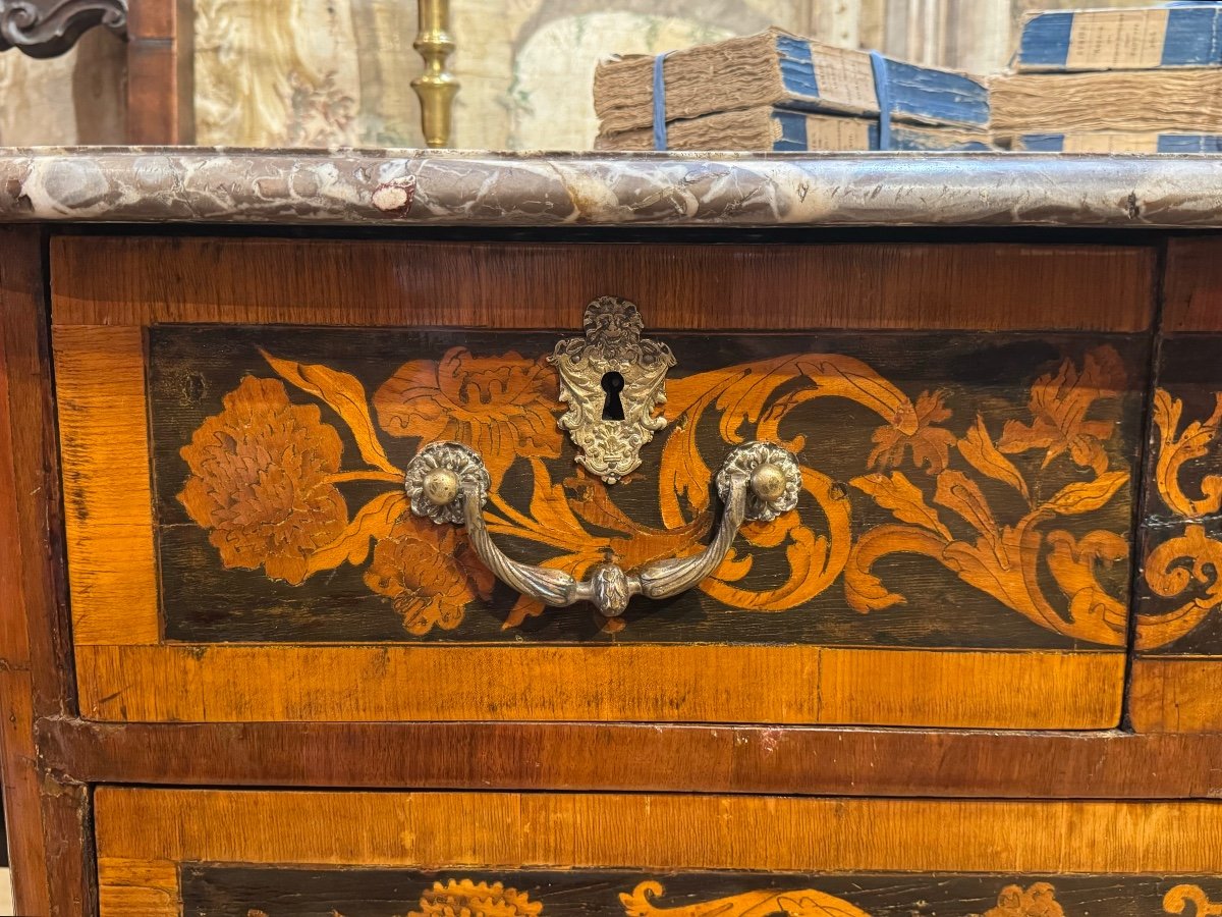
Q1. How far apart, point to point, are the blue striped paper bundle @ [793, 132] and the brass drawer handle @ [609, 582] (mm)? Just the number.
A1. 251

Q2. Quick one: depth of the brass drawer handle (mm)? Just the number.
A2. 469

Q3. How far into the scene is the drawer front @ [403, 607], counting from the camera (mm)? Just the number.
A3. 486

Q4. Could you estimate how far the blue striped paper bundle @ [793, 132] is from the camera (mm)? Just the number.
A4. 592

